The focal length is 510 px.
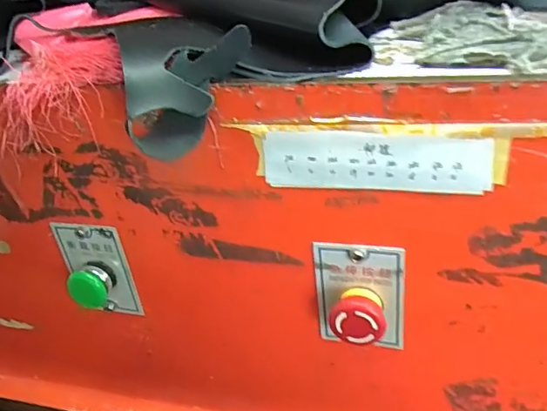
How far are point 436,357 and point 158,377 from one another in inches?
10.19

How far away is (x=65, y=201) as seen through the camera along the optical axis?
1.280ft

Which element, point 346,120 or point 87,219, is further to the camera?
point 87,219

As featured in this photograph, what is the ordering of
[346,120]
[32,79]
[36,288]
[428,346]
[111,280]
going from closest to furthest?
[346,120] < [32,79] < [428,346] < [111,280] < [36,288]

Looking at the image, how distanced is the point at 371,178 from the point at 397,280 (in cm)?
7.9

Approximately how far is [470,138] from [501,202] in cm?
4.5

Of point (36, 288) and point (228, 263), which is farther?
point (36, 288)

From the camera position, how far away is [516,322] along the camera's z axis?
1.092 ft

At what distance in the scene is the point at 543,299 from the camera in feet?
1.043

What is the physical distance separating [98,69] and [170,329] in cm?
23.4

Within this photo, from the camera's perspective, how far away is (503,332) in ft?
1.112

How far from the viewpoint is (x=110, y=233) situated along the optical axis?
39.2 centimetres

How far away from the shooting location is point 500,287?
0.322 meters

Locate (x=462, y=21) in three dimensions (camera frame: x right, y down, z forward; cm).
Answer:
(11.5, -11.1, 30.5)

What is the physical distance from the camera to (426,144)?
282mm

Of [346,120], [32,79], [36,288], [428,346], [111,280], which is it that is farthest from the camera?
[36,288]

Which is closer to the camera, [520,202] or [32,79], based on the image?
[520,202]

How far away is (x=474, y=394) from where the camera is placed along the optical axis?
14.80 inches

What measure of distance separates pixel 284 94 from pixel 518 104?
0.124m

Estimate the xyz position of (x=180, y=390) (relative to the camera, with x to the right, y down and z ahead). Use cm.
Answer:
(-8.8, 17.6, 48.1)

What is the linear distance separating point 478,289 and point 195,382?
27.7 cm

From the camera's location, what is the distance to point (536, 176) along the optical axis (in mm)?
276

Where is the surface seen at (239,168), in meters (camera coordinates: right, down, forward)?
(-0.022, -0.024, 0.325)
